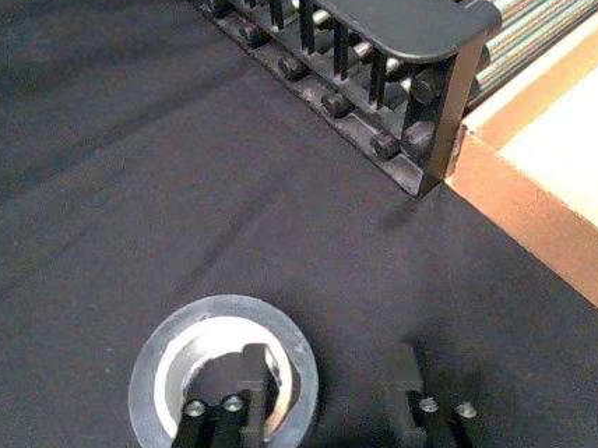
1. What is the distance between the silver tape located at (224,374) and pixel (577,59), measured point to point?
about 19.6 cm
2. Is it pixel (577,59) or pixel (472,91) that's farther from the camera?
pixel (577,59)
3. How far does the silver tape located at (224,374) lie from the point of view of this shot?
about 19.2 cm
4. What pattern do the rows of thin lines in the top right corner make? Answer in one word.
Stripes
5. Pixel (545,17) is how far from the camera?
about 20.5 cm
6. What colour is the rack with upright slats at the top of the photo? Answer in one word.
Black
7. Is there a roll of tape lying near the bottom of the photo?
Yes, there is.
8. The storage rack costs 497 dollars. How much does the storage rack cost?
The storage rack costs 497 dollars.
